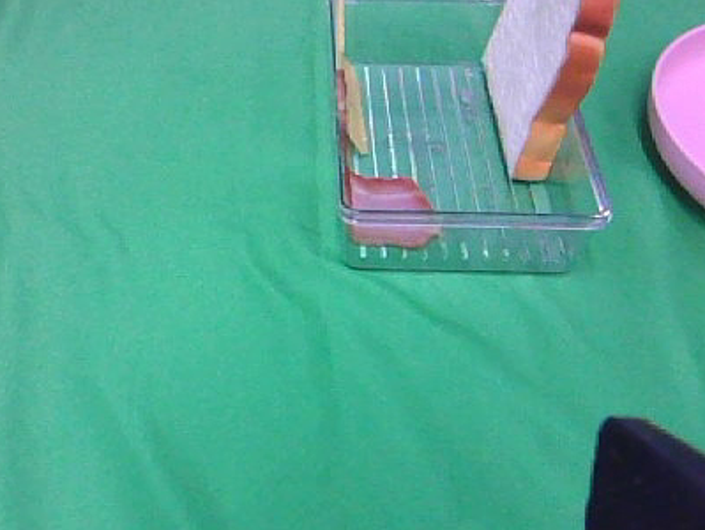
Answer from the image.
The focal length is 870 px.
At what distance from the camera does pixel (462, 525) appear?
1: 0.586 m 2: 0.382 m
2
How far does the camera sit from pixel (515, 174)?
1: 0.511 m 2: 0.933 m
1
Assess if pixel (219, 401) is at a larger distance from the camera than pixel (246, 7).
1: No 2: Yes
1
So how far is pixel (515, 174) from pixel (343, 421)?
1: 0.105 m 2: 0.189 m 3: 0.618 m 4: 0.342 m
2
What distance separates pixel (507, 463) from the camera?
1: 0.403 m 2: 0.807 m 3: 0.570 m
1
